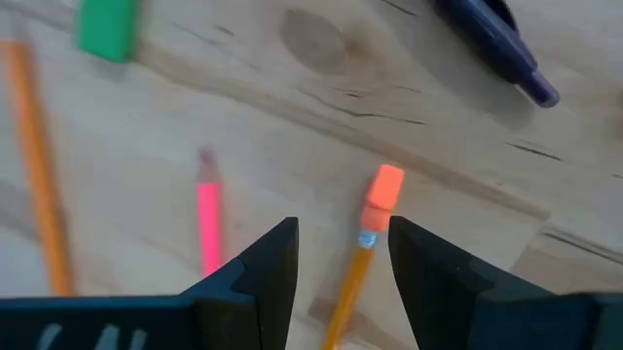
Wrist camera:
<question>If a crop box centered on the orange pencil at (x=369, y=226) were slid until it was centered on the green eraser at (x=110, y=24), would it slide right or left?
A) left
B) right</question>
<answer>A</answer>
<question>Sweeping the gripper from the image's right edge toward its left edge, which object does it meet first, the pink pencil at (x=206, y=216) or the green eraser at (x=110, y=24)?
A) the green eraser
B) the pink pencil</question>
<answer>B</answer>
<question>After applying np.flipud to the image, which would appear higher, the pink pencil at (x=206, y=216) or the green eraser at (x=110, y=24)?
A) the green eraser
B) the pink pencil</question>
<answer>B</answer>
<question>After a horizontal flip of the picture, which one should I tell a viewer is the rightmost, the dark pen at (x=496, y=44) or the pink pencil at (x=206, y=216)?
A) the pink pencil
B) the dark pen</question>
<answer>A</answer>
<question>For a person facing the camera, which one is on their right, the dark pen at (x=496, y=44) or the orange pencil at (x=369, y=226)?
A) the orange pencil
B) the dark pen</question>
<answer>A</answer>
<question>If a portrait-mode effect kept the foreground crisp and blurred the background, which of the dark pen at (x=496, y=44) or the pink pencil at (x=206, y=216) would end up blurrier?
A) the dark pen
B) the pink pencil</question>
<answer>B</answer>
